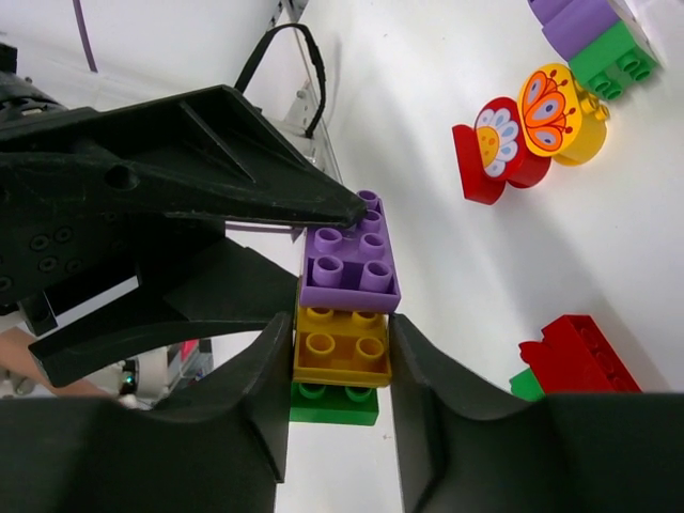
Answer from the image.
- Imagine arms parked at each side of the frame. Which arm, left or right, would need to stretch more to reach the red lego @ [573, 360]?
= left
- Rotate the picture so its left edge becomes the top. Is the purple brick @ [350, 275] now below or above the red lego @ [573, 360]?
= above
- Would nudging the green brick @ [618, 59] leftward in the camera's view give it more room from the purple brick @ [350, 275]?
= no
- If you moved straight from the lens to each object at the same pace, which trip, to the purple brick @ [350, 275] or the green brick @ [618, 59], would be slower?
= the green brick
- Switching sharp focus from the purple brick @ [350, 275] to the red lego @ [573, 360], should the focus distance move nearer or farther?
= farther
